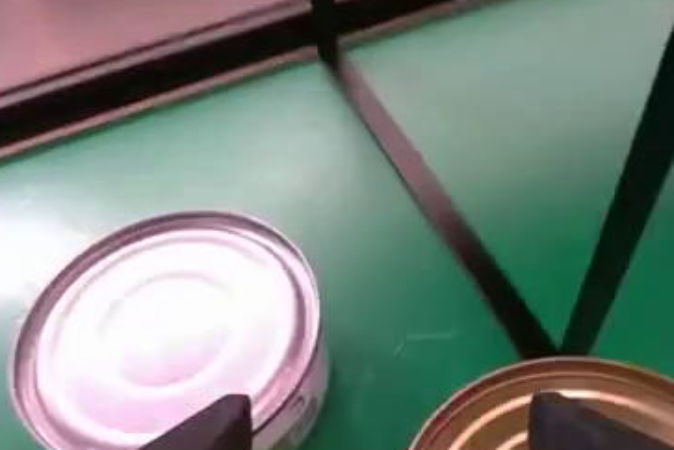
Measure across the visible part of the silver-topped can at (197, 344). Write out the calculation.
Actual size ≈ 8.4 cm
Edge pixels: (21, 330), (325, 355)
Size in the image = √((325 − 21)² + (355 − 330)²) = 305 px
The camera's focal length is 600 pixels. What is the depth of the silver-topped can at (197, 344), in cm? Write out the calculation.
Depth = focal length × actual size / size in the image = 600 × 8.4 / 305 = 16.5 cm
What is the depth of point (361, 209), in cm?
22.8
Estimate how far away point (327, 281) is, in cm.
21.1
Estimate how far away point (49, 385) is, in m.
0.154
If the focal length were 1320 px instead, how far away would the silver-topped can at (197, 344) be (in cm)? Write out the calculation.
Depth = focal length × actual size / size in the image = 1320 × 8.4 / 305 = 36.4 cm
